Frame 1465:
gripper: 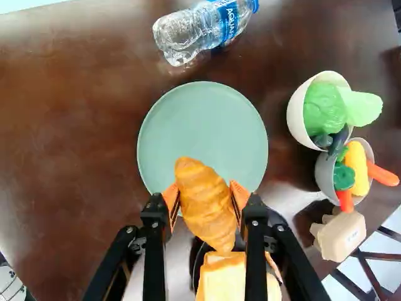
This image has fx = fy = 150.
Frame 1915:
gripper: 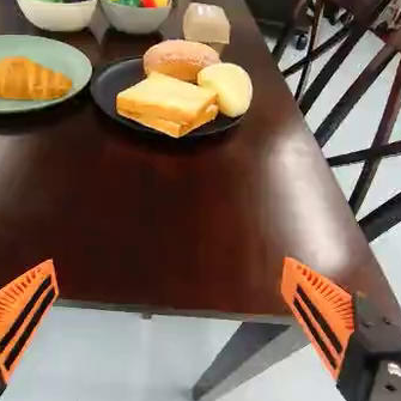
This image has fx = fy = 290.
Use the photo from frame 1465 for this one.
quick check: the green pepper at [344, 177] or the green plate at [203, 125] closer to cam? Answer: The green plate.
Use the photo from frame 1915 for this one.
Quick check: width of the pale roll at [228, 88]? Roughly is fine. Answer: 64 mm, roughly.
